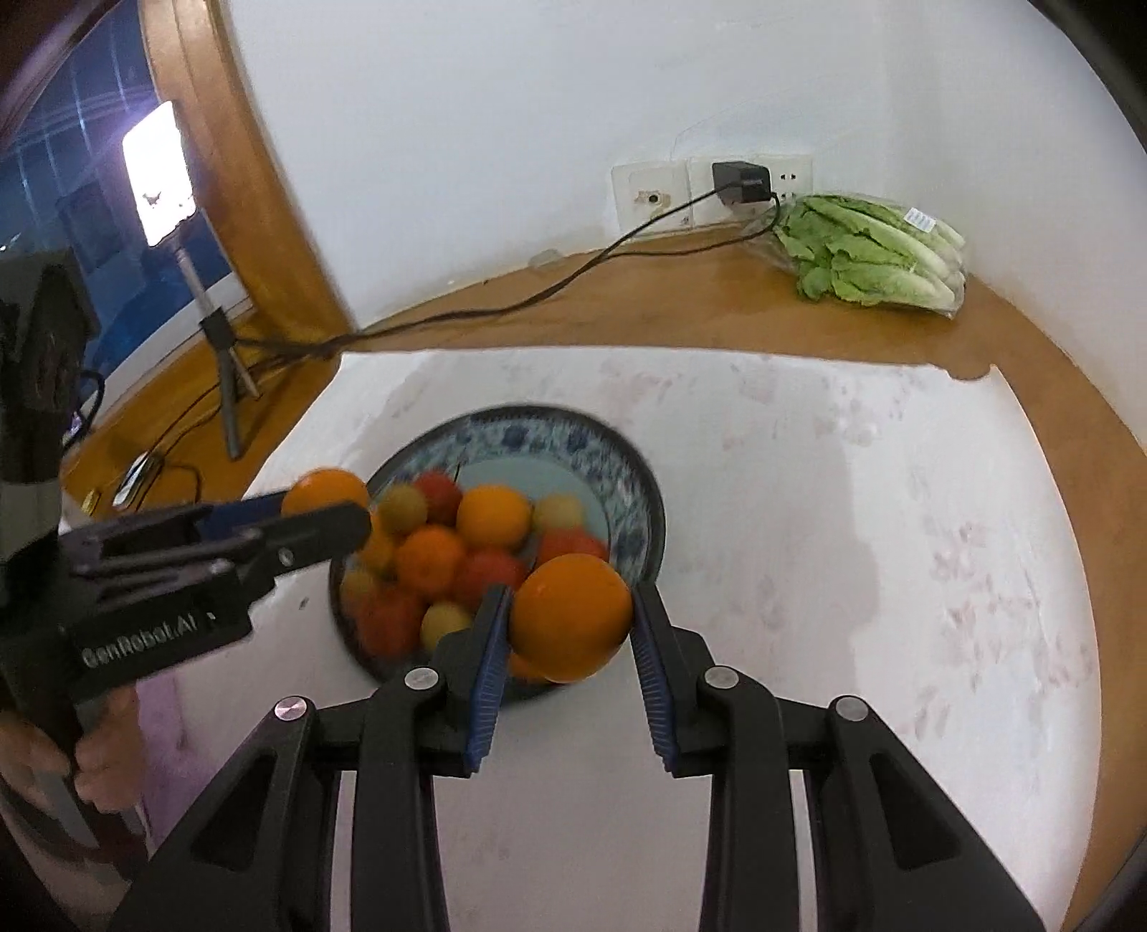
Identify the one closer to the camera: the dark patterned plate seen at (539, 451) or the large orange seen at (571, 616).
large orange
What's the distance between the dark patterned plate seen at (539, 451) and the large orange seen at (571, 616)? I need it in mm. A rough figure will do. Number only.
161
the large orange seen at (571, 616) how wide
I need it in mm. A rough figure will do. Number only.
28
